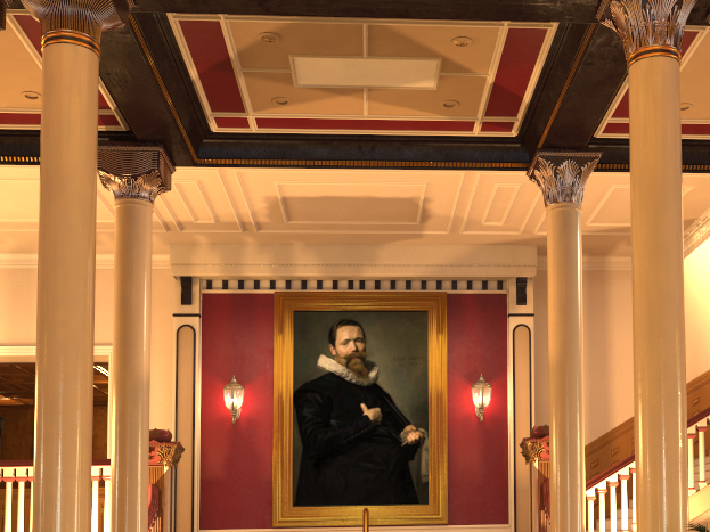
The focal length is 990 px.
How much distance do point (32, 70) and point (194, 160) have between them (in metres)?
1.78

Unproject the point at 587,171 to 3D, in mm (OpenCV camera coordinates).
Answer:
(2305, -937, 10137)

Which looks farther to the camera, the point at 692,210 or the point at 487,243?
the point at 487,243

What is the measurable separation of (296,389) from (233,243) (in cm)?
226

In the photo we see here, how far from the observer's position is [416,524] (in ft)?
46.0

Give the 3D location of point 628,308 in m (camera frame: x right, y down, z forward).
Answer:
(4.18, 0.61, 15.10)

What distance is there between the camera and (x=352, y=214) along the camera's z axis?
13477 millimetres

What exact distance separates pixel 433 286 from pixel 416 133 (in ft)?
15.7

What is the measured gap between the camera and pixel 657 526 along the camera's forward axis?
6.18 m

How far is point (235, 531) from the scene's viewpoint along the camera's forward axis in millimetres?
14040

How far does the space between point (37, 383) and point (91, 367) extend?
1.14 feet

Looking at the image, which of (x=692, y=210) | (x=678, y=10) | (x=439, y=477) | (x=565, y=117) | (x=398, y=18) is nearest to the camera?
(x=678, y=10)

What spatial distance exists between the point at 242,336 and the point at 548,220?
19.8 feet

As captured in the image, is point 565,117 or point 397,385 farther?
point 397,385

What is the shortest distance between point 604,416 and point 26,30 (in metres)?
9.58

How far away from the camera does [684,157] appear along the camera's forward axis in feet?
35.0

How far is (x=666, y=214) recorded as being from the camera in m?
6.72

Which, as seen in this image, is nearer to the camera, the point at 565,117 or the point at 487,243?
the point at 565,117

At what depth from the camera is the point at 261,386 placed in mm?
14605

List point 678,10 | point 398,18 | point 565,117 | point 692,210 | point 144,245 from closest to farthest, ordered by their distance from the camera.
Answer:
point 678,10 → point 398,18 → point 565,117 → point 144,245 → point 692,210

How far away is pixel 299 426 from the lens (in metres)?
14.4

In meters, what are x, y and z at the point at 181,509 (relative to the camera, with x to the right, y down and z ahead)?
(-2.45, 3.45, 14.03)

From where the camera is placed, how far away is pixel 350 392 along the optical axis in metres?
14.5
